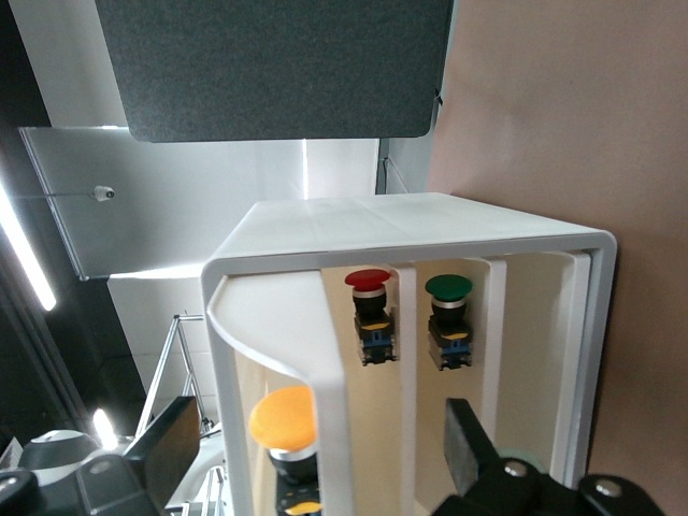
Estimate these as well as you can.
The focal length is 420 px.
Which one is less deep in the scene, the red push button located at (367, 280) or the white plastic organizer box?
white plastic organizer box

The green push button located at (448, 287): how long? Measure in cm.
3.7

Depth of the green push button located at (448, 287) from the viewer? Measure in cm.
34.9

